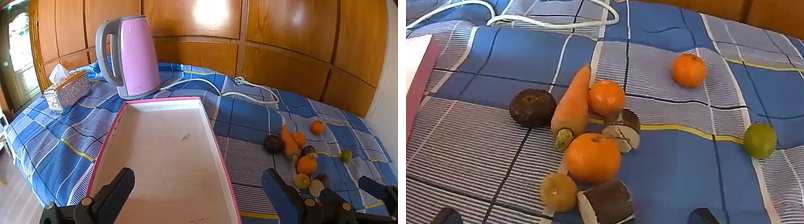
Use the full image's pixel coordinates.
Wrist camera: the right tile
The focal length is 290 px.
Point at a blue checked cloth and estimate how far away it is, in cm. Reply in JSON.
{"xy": [723, 81], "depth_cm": 30.9}
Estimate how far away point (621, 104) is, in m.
0.26
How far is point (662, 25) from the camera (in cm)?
40.8
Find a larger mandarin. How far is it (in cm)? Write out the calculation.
Pixel: (593, 157)
Edge pixels: (565, 155), (620, 161)
Apparent size = sqrt((620 - 565)^2 + (161 - 155)^2) = 55 px
Actual size ≈ 4.1 cm
Depth = focal length * actual size / apparent size = 290 * 4.1 / 55 = 21.6 cm
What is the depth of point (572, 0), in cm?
46.0
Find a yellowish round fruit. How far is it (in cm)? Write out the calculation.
Pixel: (559, 193)
Edge pixels: (555, 211), (561, 174)
Apparent size = sqrt((561 - 555)^2 + (211 - 174)^2) = 37 px
Actual size ≈ 2.6 cm
Depth = focal length * actual size / apparent size = 290 * 2.6 / 37 = 20.4 cm
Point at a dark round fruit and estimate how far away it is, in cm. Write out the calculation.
Pixel: (532, 108)
Edge pixels: (524, 127), (539, 89)
Apparent size = sqrt((539 - 524)^2 + (127 - 89)^2) = 41 px
Actual size ≈ 3.8 cm
Depth = focal length * actual size / apparent size = 290 * 3.8 / 41 = 26.9 cm
